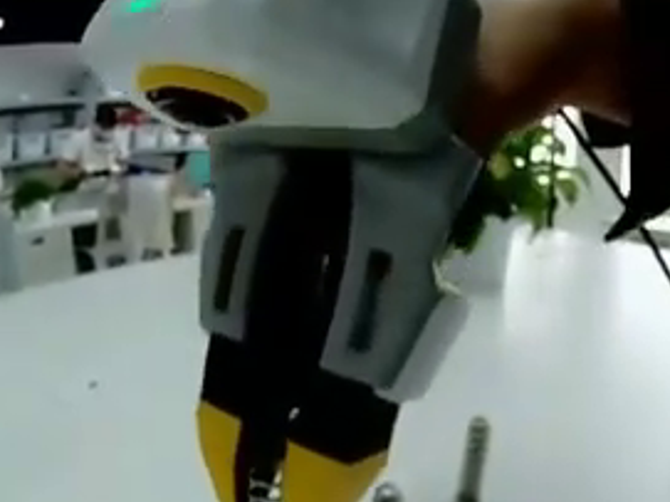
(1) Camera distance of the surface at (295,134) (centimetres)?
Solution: Approximately 13.6 cm.
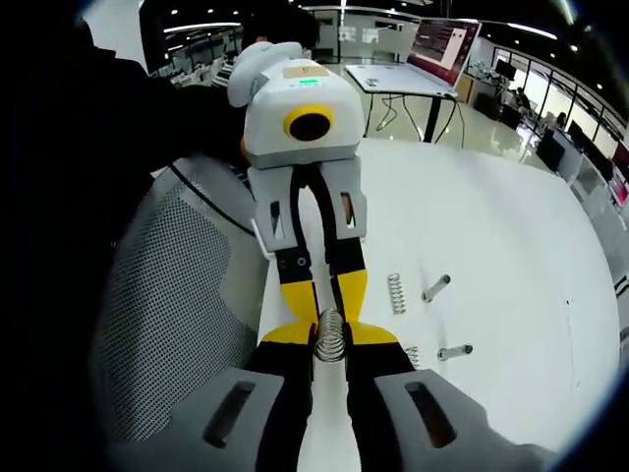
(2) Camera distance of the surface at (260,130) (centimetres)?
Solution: Approximately 9.9 cm.
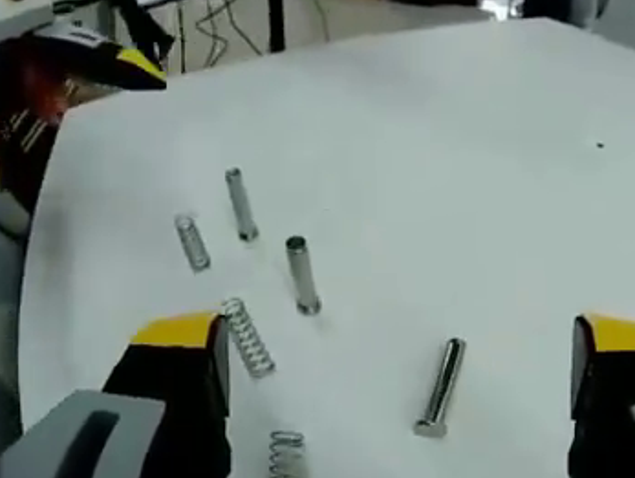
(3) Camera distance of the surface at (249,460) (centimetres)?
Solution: Approximately 17.6 cm.
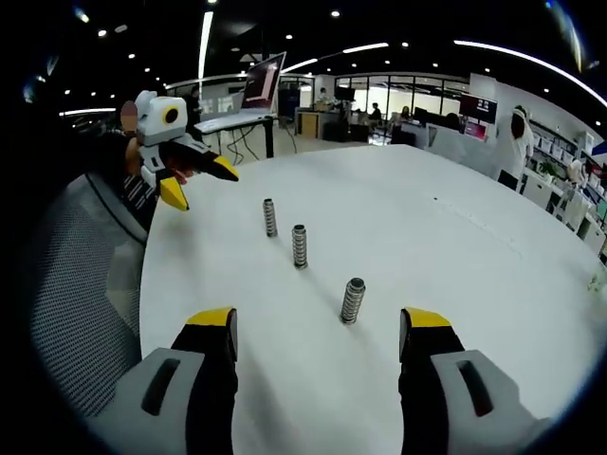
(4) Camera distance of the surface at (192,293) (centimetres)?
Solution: Approximately 19.9 cm.
